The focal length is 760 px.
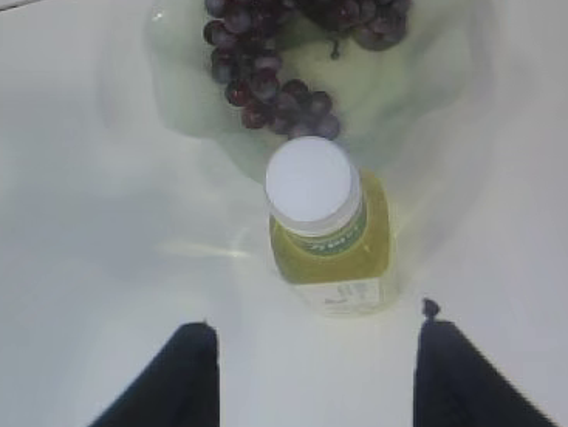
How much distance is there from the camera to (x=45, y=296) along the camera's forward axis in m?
0.544

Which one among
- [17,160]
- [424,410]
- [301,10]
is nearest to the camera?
[424,410]

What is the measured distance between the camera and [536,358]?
1.556 ft

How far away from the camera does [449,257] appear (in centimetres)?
50.0

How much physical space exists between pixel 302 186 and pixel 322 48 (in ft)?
0.851

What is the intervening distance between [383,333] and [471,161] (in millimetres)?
131

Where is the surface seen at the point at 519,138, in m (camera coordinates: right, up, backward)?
(0.160, 0.051, -0.513)

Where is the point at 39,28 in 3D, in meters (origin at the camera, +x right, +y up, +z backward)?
(-0.194, 0.147, -0.605)

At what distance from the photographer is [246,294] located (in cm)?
51.8

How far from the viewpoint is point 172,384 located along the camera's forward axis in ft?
0.319

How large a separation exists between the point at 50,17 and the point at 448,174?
0.337 metres

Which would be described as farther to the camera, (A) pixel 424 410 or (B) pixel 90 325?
(B) pixel 90 325

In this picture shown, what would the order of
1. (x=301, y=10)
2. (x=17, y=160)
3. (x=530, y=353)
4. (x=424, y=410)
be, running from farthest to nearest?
(x=17, y=160), (x=301, y=10), (x=530, y=353), (x=424, y=410)

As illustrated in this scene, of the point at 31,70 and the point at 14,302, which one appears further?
the point at 31,70

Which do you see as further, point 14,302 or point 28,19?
point 28,19

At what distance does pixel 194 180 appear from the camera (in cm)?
54.7

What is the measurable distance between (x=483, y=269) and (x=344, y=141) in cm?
12.9

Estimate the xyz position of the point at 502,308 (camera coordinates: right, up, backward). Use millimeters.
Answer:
(139, -60, -486)

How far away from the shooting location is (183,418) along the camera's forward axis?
0.094 metres

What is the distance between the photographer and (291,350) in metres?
0.503

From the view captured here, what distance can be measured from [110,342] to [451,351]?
0.448 m

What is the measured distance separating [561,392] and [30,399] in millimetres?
344

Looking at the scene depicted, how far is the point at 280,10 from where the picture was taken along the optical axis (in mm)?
513
